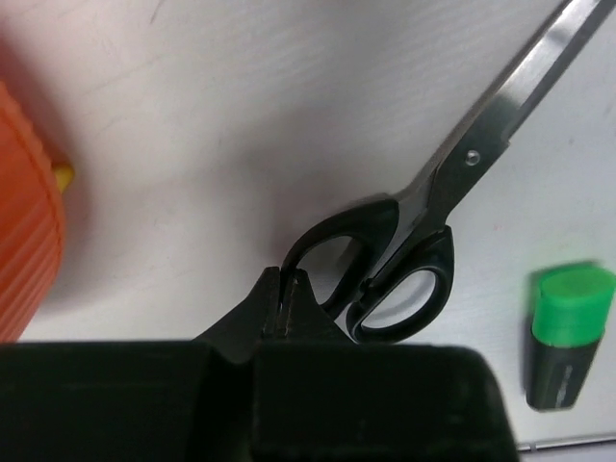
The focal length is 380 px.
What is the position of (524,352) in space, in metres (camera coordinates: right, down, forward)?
(0.112, 0.059, 0.187)

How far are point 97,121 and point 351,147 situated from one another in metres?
0.08

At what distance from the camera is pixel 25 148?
96 millimetres

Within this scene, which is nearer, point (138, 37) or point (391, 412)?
point (391, 412)

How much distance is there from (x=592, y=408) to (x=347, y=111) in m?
0.24

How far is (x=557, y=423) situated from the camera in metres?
0.23

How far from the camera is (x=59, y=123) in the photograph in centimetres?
11.7

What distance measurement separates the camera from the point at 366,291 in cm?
15.0

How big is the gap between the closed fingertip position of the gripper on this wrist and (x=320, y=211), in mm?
31

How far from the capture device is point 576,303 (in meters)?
0.14

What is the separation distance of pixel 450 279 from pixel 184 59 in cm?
11.9

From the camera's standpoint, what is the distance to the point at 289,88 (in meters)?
0.11

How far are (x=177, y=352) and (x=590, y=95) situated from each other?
12.9cm

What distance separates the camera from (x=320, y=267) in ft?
0.50

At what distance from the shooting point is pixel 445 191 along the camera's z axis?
4.90 inches

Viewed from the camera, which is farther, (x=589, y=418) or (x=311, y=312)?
(x=589, y=418)

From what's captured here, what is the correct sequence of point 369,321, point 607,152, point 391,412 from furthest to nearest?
point 369,321 → point 607,152 → point 391,412

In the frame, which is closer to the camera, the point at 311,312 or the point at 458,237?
the point at 311,312

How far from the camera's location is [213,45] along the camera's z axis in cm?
10.1

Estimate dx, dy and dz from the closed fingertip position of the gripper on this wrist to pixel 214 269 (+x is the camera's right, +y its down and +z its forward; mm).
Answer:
(-31, -3, 7)

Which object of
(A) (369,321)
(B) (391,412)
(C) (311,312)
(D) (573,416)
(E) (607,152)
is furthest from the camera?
(D) (573,416)

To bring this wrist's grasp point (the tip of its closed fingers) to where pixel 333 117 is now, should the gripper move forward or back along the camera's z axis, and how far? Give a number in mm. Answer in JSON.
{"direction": "back", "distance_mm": 36}

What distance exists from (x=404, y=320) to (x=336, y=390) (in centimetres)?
14.4

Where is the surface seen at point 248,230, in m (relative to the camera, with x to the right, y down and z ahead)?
(-0.020, -0.002, 0.143)

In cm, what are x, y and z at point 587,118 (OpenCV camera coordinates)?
(8.5, -3.4, 11.1)

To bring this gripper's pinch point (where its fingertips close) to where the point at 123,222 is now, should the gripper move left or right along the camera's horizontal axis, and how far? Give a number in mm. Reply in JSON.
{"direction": "left", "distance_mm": 62}
